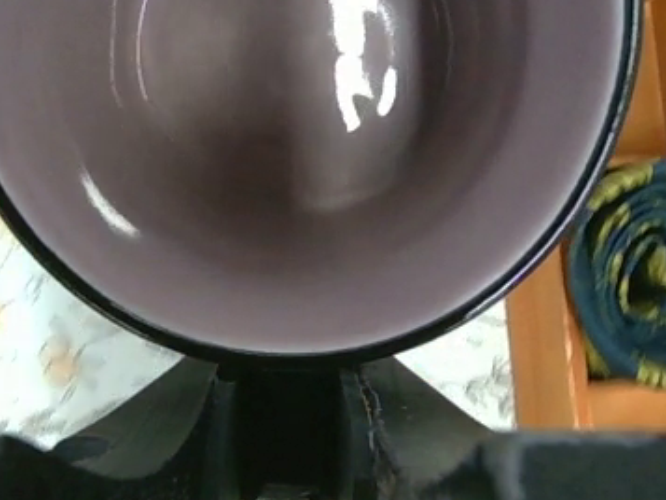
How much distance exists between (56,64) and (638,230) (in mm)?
251

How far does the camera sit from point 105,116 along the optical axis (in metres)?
0.109

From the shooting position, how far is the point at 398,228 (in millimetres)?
108

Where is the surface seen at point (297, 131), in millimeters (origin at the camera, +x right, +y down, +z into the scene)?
(-6, -19, 118)

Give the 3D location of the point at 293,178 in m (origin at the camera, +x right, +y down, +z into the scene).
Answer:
(-0.006, -0.012, 0.119)

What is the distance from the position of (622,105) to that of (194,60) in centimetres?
6.4

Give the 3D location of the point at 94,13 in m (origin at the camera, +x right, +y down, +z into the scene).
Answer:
(-0.036, -0.036, 0.107)

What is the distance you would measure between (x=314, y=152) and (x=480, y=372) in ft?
0.729

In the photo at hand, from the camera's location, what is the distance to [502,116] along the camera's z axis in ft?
0.342

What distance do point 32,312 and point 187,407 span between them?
21.7cm

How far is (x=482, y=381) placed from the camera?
0.319 meters

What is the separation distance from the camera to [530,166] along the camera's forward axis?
9.7 centimetres

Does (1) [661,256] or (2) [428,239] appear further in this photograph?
(1) [661,256]

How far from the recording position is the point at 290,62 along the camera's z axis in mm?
116

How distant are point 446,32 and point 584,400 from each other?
202 millimetres

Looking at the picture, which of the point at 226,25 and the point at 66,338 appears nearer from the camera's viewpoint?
the point at 226,25

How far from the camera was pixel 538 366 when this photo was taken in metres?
0.300

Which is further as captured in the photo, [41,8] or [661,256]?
[661,256]

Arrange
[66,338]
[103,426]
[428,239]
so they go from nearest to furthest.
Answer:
[103,426], [428,239], [66,338]

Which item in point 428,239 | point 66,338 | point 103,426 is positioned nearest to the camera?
point 103,426

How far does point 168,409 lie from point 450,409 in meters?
0.034

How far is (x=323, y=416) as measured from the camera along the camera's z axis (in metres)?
0.114

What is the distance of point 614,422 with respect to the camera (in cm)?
32.8
